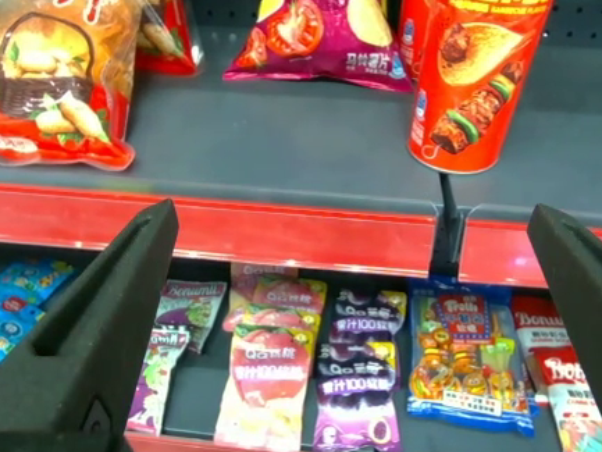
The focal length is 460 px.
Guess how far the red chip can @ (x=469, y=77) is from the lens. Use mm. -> 273
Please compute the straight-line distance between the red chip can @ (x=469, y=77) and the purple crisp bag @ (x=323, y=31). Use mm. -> 156
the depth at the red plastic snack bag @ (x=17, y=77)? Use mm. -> 327
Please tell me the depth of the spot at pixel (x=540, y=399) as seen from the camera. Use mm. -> 607
